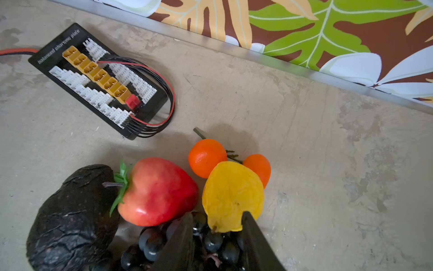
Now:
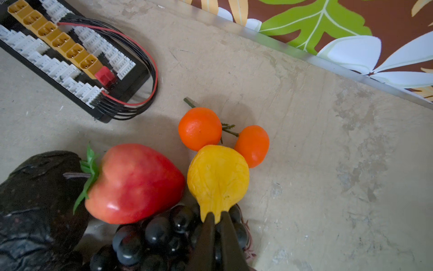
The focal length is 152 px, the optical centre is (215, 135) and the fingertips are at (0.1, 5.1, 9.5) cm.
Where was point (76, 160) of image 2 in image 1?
[110, 172]
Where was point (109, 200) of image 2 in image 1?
[138, 205]
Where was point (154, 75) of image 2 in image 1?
[172, 98]
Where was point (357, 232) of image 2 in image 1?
[368, 243]
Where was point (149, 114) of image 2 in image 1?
[167, 131]
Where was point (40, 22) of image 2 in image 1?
[85, 63]
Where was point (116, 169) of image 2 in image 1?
[144, 179]
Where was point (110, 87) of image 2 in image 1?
[136, 110]
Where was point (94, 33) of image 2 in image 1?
[124, 67]
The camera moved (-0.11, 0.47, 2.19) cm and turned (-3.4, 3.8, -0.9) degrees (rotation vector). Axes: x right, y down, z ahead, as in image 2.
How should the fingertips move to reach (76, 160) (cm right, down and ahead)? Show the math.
Match in image 1: (110, 172)
Lens distortion: small
Corrected for the turn = (110, 172) rotated by (3.4, -3.8, 0.9) degrees = (95, 162)
Disparity in x = 95 - 76 = 19 px
Pixels from centre = 95 - 215 = -120 px
Depth = (focal length * move right - pixels from centre * move ahead) / disparity = (152 * (-0.11) - (-120) * 2.19) / 19 = (-16.72 - (-262.8)) / 19 = 246.08 / 19 = 13.0 cm
Right of the camera = (x - centre x) * depth / focal length = (76 - 215) * 13.0 / 152 = -11.9 cm
Down from the camera = (y - centre y) * depth / focal length = (160 - 135) * 13.0 / 152 = 2.1 cm
From the fingertips = (right, down, depth) - fingertips = (-11.9, 2.1, 13.0) - (0.1, 5.1, 9.5) = (-12.0, -3.0, 3.5) cm
Between the fingers? no
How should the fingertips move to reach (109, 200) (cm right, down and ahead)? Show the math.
Match in image 1: (138, 205)
Lens distortion: small
Corrected for the turn = (138, 205) rotated by (3.4, -3.8, 0.9) degrees = (126, 195)
Disparity in x = 126 - 109 = 17 px
Pixels from centre = 126 - 215 = -89 px
Depth = (focal length * move right - pixels from centre * move ahead) / disparity = (152 * (-0.11) - (-89) * 2.19) / 17 = (-16.72 - (-194.91)) / 17 = 178.19 / 17 = 10.5 cm
Right of the camera ~ -7.3 cm
Down from the camera ~ 4.2 cm
From the fingertips = (right, down, depth) - fingertips = (-7.3, 4.2, 10.5) - (0.1, 5.1, 9.5) = (-7.4, -0.9, 1.0) cm
Between the fingers? no
